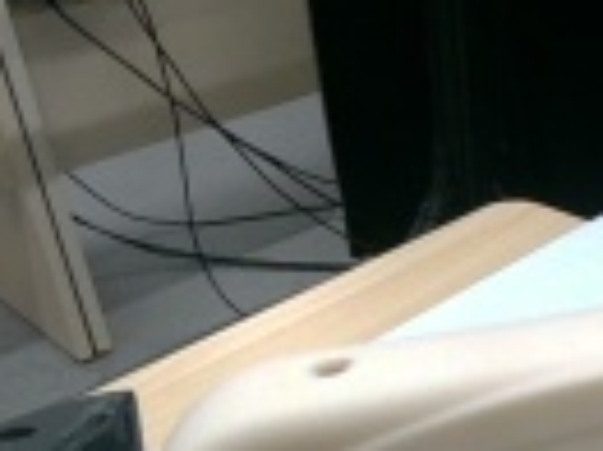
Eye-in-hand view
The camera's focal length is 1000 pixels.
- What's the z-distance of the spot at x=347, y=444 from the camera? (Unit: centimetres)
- 7.1 cm
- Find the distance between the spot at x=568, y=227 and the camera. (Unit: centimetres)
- 59.1 cm
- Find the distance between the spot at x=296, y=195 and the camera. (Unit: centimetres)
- 224.2 cm
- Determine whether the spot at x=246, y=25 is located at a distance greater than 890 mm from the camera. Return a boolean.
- true
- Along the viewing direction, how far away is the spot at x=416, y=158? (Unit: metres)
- 1.507 m
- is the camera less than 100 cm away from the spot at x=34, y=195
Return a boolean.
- false
